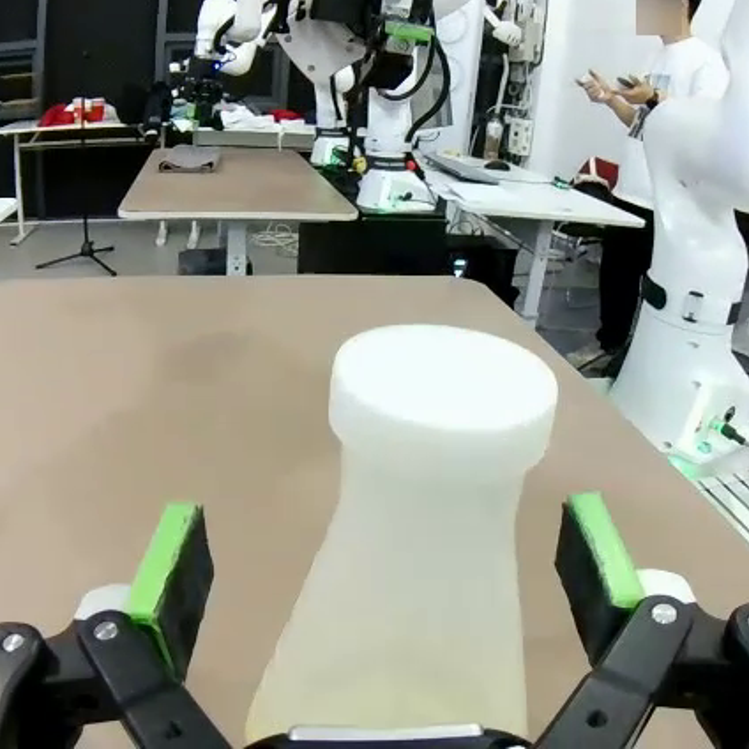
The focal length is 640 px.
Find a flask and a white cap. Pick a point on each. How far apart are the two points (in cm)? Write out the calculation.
Flask: pixel (403, 635), depth ≈ 14.1 cm
White cap: pixel (453, 396), depth ≈ 13.2 cm
Difference in the image plane ≈ 6.0 cm
Depth difference = 14.1 - 13.2 = 0.9 cm
Distance = √(difference in the image plane² + depth difference²) = √(6.0² + 0.9²) = 6.1 cm
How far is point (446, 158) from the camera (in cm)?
251.8
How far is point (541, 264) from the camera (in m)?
1.930
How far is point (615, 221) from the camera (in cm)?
187.3
